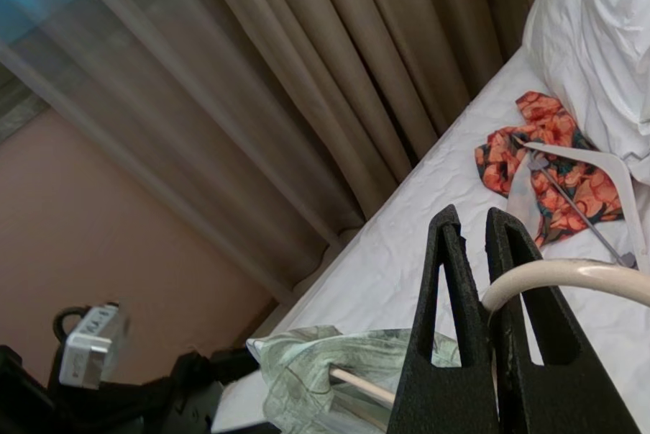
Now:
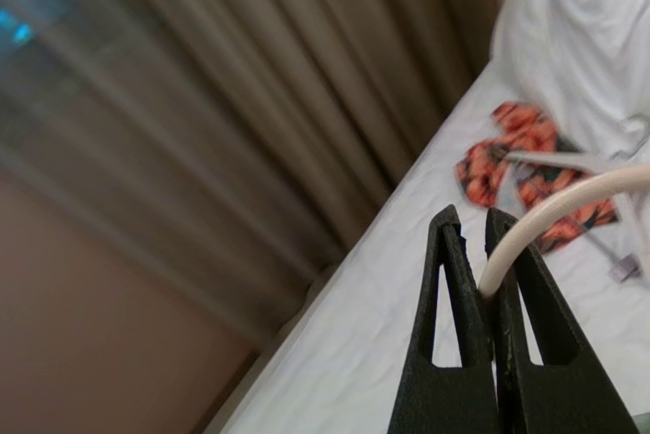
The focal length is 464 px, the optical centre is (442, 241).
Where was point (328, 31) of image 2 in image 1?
[365, 3]
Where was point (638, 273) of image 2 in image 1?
[635, 270]
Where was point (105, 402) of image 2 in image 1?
[131, 338]
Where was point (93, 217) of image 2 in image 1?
[132, 165]
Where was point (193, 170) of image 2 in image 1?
[226, 129]
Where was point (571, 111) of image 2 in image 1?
[590, 108]
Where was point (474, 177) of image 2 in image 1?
[491, 163]
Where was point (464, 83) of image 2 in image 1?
[494, 68]
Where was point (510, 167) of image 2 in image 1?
[526, 156]
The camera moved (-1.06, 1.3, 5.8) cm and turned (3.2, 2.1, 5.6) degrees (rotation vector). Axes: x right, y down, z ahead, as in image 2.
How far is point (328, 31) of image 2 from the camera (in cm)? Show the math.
In image 1: (365, 3)
Lens distortion: small
Corrected for the turn = (365, 3) rotated by (-3.2, -2.1, -5.6) degrees = (328, 42)
Parallax in y = 42 - 31 = 11 px
Pixels from centre = 42 - 241 = -199 px
Depth = (focal length × move down - pixels from centre × move ahead) / parallax = (464 × 1.3 - (-199) × 5.8) / 11 = (603.2 - (-1154.2)) / 11 = 1757.4 / 11 = 159.8 cm
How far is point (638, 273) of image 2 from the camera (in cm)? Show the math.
In image 1: (635, 270)
Lens distortion: small
Corrected for the turn = (635, 270) rotated by (-3.2, -2.1, -5.6) degrees = (619, 277)
Parallax in x = 619 - 638 = -19 px
Pixels from centre = 619 - 442 = 177 px
Depth = (focal length × move right - pixels from centre × move ahead) / parallax = (464 × (-1.06) - 177 × 5.8) / (-19) = (-491.84 - 1026.6) / (-19) = -1518.44 / (-19) = 79.9 cm
